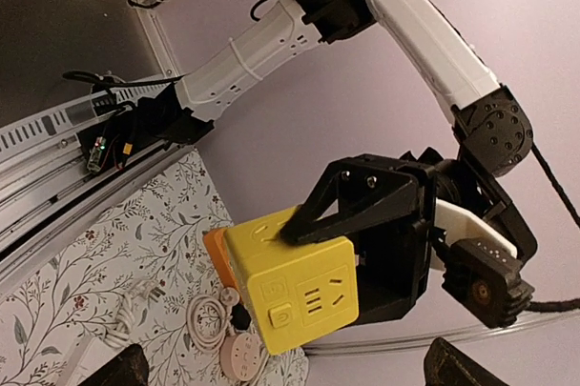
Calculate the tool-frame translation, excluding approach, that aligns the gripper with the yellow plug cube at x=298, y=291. Shift 7 millimetres right and 23 millimetres down.
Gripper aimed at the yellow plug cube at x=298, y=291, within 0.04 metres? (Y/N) Y
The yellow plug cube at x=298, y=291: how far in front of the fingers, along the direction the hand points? The yellow plug cube at x=298, y=291: 62 millimetres.
